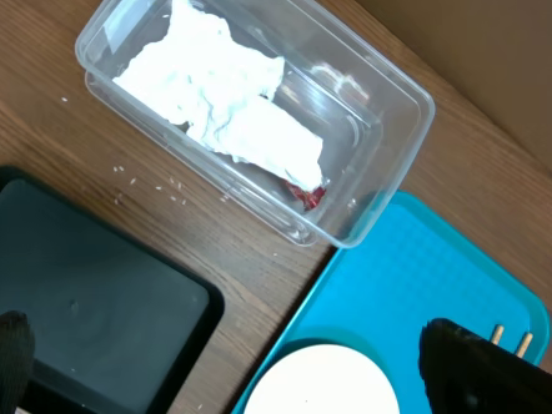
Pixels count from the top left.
1. Quick check: fingertips to the black tray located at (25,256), along the approach axis, how far?
around 10.7 inches
2. How much left-right adjustment before the fingers are lined up with the black tray?
left 8.3 inches
